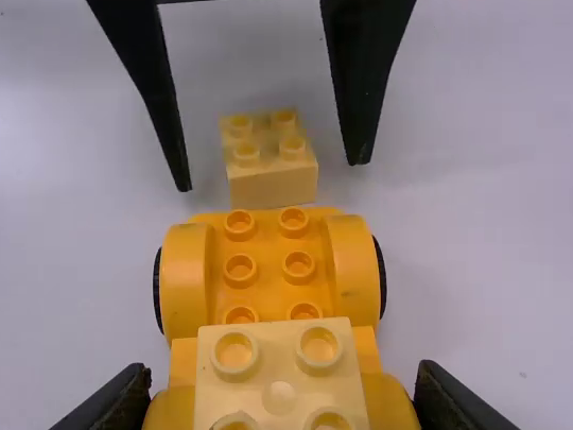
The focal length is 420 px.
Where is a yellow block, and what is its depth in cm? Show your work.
Location: (292, 262)
Opposite edges: (159, 280), (377, 263)
Apparent size = sqrt((377 - 159)^2 + (280 - 263)^2) = 219 px
Physical size ≈ 5.6 cm
Distance from the camera = focal length * physical size / apparent size = 420 * 5.6 / 219 = 10.7 cm
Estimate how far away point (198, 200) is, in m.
0.16
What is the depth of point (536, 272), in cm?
13.9
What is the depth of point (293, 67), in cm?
21.9
